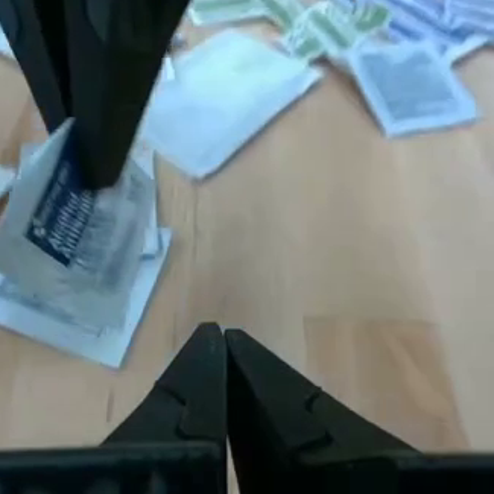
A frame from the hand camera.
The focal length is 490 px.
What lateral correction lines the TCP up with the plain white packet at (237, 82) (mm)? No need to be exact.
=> Estimate: 13 mm to the right.
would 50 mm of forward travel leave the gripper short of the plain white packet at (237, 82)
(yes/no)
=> Yes
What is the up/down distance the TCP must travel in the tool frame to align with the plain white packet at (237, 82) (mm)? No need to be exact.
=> I'd say 56 mm up.
